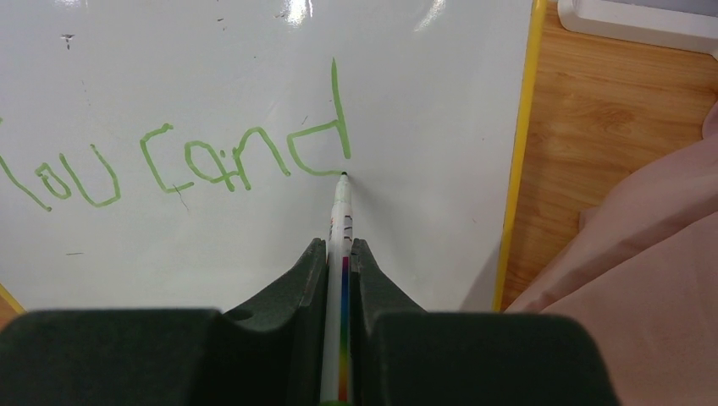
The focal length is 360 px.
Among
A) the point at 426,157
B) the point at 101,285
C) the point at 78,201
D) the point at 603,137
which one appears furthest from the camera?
the point at 603,137

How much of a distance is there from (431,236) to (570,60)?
29.3cm

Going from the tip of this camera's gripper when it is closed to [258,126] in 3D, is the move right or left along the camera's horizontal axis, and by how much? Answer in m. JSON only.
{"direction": "left", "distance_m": 0.043}

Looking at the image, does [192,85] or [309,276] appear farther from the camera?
[192,85]

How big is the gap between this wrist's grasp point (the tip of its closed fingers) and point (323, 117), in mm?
68

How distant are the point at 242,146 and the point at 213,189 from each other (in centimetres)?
3.4

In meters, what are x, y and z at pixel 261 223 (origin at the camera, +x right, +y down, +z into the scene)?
(-0.056, 0.014, 0.216)

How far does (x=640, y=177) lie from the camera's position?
179 mm

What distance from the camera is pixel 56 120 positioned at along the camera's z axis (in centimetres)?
18.4

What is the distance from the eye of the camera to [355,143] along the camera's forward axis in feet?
0.608

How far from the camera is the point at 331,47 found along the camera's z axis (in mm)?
160

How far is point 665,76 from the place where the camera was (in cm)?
36.1

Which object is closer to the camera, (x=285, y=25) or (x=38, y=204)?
(x=285, y=25)

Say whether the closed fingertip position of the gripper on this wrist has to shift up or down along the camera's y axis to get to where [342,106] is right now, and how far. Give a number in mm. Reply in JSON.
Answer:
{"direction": "up", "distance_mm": 65}

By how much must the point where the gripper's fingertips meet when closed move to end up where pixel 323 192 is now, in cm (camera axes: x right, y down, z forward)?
(-1.2, -2.4, 5.4)

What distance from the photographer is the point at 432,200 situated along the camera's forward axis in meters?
0.203

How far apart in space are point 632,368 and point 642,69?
366 millimetres

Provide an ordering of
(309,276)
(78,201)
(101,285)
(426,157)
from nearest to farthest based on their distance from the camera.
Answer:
(309,276), (426,157), (78,201), (101,285)

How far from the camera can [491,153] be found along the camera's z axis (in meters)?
0.185

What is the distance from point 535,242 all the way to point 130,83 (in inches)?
12.41

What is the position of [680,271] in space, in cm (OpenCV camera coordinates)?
(9.2, 2.0, 10.2)

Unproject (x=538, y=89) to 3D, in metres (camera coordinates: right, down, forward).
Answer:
(0.187, -0.114, 0.370)

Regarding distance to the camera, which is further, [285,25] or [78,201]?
[78,201]

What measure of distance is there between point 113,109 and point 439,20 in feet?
0.531

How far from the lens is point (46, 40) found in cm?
16.3

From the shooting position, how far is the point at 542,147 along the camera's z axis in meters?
0.347

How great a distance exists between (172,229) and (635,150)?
398 mm
